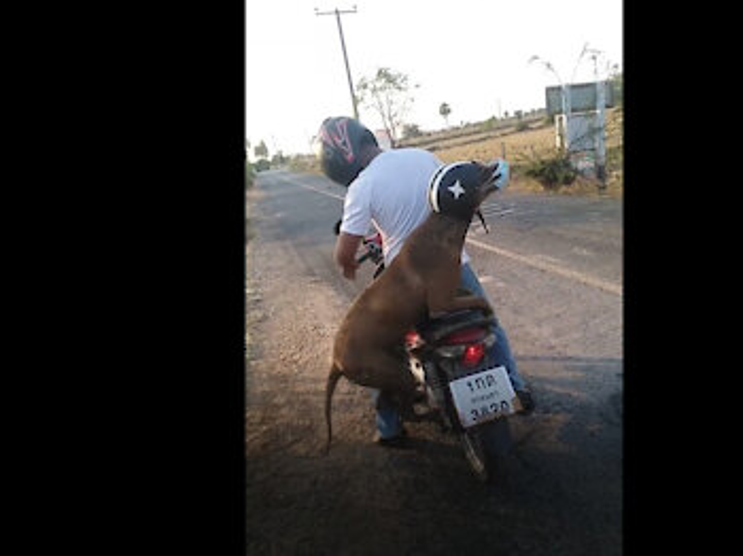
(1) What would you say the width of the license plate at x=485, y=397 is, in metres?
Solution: roughly 0.213 metres
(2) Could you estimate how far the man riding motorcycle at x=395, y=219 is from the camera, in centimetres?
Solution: roughly 212.1 centimetres
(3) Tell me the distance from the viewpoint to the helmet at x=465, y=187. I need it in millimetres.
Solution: roughly 1891 millimetres
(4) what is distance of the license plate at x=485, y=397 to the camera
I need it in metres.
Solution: roughly 2.189 metres
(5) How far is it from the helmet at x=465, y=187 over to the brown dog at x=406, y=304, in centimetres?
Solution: roughly 47.3 centimetres
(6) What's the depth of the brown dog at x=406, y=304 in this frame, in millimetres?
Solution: roughly 2094 millimetres
